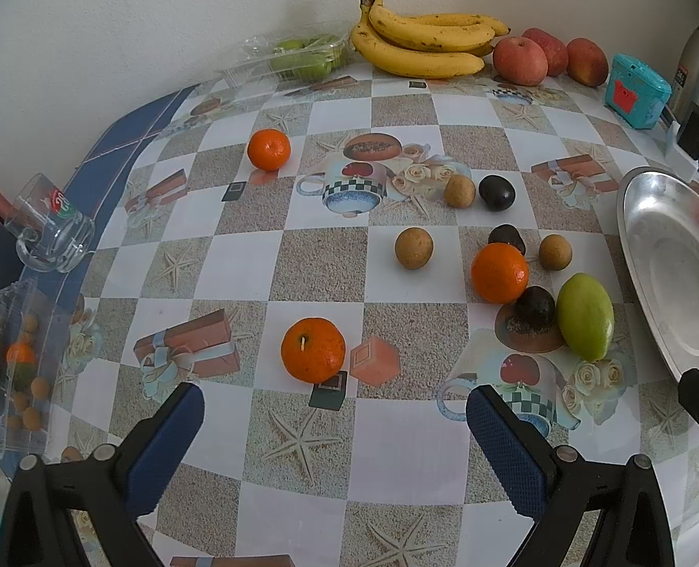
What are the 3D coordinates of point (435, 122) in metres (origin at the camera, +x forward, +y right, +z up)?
(0.280, 0.087, 0.162)

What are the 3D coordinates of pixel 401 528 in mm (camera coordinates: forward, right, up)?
(137, 32, -138)

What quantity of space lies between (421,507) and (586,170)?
315 mm

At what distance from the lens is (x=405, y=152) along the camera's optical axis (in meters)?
0.267

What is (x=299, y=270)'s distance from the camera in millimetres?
227

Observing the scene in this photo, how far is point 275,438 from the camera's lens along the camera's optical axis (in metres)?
0.173

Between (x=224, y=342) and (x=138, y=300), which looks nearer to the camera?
(x=224, y=342)

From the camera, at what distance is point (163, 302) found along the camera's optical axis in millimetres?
234

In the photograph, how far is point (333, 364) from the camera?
169 millimetres

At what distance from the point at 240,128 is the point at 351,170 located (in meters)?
0.163

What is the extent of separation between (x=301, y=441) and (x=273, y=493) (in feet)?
0.129

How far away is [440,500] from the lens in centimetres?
14.2

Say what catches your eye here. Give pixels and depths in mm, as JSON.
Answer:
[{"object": "table", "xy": [404, 450], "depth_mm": 159}]

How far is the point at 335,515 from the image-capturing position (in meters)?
0.146

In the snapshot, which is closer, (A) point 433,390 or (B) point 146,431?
(B) point 146,431

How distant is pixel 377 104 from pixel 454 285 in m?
0.228

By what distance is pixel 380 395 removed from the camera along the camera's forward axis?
0.176 m

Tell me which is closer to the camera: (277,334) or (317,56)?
(277,334)
